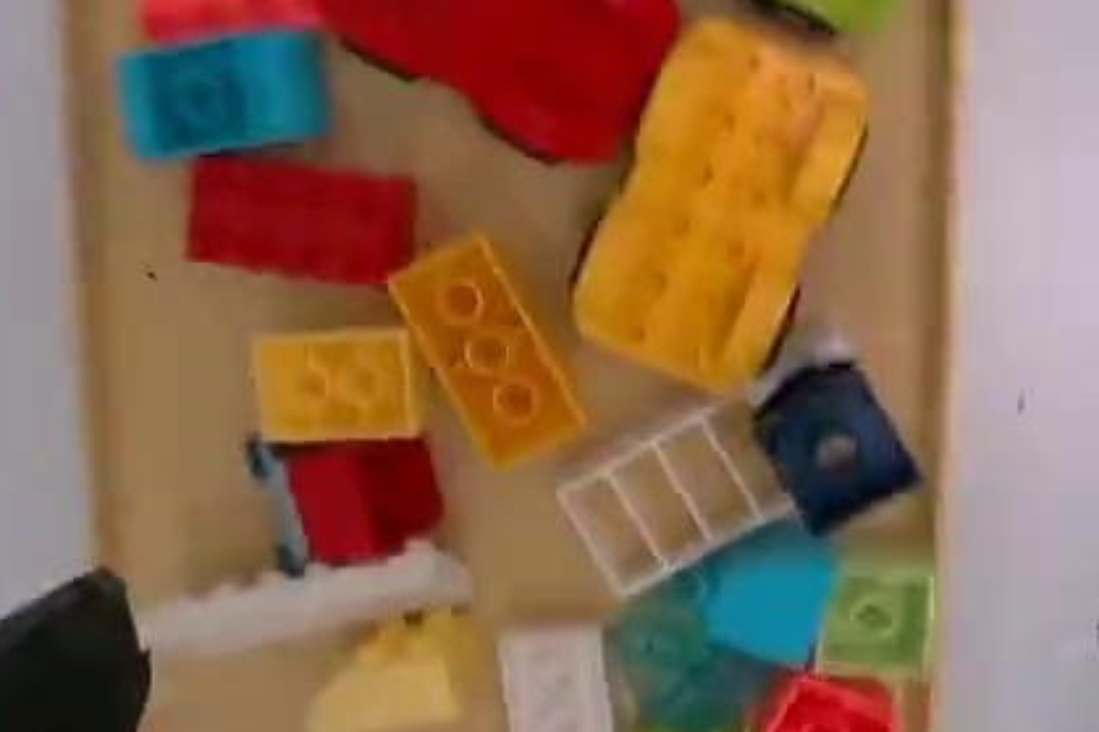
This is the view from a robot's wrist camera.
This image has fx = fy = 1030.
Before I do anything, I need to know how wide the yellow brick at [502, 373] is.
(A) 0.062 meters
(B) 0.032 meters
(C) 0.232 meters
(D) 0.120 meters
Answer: (B) 0.032 meters
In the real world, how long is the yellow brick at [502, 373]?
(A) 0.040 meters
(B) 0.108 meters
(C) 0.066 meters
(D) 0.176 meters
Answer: (C) 0.066 meters
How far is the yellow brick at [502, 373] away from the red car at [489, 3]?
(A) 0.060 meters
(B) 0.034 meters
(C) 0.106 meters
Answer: (C) 0.106 meters
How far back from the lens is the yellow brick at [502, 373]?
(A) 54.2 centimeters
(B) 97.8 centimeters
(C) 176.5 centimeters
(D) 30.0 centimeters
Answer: (D) 30.0 centimeters
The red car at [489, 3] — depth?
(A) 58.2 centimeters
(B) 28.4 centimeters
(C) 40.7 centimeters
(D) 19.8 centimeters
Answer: (B) 28.4 centimeters
